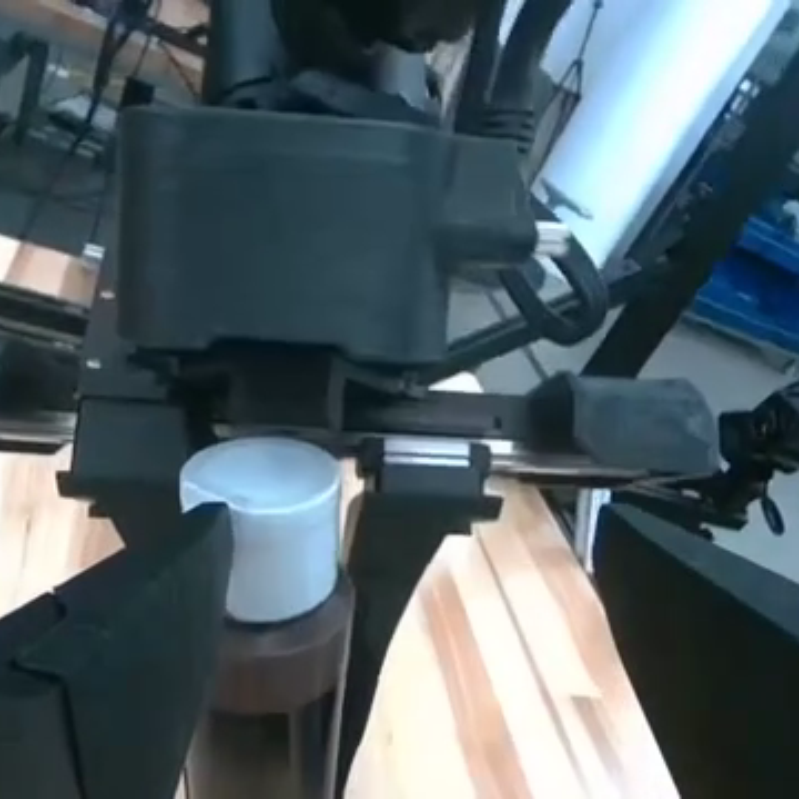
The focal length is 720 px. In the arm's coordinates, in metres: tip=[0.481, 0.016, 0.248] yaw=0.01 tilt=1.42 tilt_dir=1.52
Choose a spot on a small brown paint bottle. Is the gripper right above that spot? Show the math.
Small brown paint bottle: at (269, 582)
Going straight down, the gripper lands at: (348, 674)
Error right in the picture ≈ -0.019 m
Error up in the picture ≈ -0.002 m
Picture right, in the arm's axes = (cos(yaw), sin(yaw)) = (cos(0.01), sin(0.01)) = (1.000, 0.010)
Picture up, in the arm's axes = (-sin(yaw), cos(yaw)) = (-0.010, 1.000)
Move = error right × picture right + error up × picture up = -0.019 × (1.000, 0.010) + (-0.002) × (-0.010, 1.000) = (-0.019, -0.002) m
Goal = tip + move = (0.481, 0.016) + (-0.019, -0.002) = (0.462, 0.014) m
Distance to move = √((-0.019)² + (-0.002)²) = 0.019 m
Lined up (within 0.02 m)? 0.019 < 0.02, so yes
